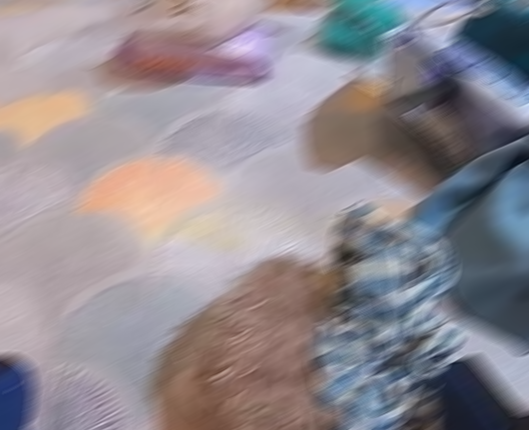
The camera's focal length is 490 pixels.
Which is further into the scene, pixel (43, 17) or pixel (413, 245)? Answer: Pixel (43, 17)
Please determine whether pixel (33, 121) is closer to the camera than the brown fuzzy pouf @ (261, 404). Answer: No
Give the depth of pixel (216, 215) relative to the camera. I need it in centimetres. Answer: About 19 cm
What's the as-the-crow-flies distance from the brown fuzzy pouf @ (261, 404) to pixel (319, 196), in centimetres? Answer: About 11 cm
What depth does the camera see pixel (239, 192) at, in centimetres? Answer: About 20 cm
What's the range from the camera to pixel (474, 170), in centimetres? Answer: About 18 cm
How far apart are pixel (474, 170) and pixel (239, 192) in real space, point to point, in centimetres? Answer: About 9 cm
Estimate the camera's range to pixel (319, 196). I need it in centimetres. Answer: About 20 cm
